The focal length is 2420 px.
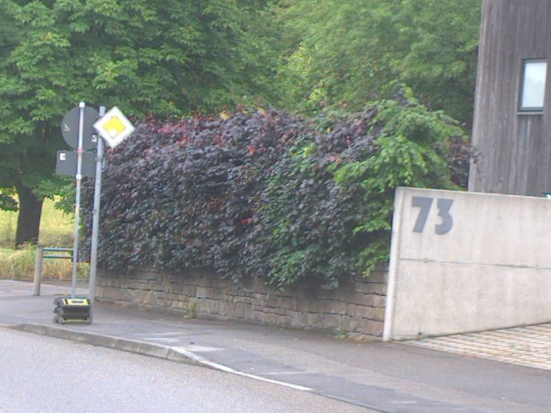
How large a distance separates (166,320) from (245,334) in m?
4.02

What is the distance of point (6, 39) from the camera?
55.1 metres

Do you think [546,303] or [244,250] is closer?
[546,303]

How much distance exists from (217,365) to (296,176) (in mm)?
5534

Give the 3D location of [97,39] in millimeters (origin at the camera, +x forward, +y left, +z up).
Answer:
(55750, 4090, 3813)

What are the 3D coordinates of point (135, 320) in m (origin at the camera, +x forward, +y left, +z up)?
(34.44, 2.00, -1.62)

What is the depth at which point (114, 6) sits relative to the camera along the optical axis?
179 ft

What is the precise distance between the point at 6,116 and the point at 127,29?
3.38 metres

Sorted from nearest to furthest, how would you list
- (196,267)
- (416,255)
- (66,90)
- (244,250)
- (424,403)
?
1. (424,403)
2. (416,255)
3. (244,250)
4. (196,267)
5. (66,90)

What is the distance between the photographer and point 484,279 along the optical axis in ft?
95.5

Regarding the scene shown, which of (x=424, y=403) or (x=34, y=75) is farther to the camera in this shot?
(x=34, y=75)

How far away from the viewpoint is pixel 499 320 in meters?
29.2

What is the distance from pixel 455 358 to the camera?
2699 cm

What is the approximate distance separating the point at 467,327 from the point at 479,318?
0.57 ft

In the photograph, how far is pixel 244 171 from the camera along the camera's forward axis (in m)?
33.2

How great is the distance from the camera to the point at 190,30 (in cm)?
5890

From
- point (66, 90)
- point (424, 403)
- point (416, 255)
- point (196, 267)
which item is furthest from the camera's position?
point (66, 90)

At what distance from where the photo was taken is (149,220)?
3784 centimetres

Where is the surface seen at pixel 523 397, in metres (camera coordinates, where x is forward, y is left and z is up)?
(22.71, -2.31, -1.77)

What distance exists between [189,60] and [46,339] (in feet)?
80.1

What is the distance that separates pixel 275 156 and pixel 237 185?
2.19 feet

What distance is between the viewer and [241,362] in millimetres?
26426

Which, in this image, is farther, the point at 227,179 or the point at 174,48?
the point at 174,48
